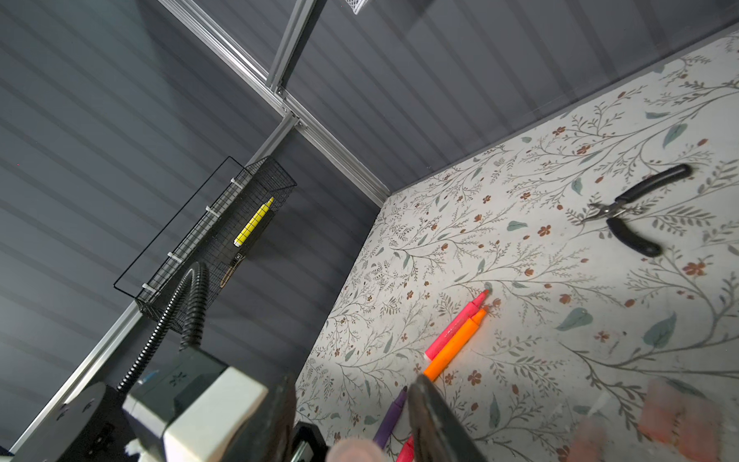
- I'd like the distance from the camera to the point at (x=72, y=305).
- Close to 498 mm.
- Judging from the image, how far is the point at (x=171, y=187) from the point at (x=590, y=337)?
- roughly 780 mm
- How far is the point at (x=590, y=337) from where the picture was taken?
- I'd say 275 mm.
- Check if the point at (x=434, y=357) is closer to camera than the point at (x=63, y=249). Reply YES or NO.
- YES
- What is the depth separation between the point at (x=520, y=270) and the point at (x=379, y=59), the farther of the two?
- It's 233 mm farther away.
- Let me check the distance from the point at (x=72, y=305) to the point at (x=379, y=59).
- Best guess: 771 mm.
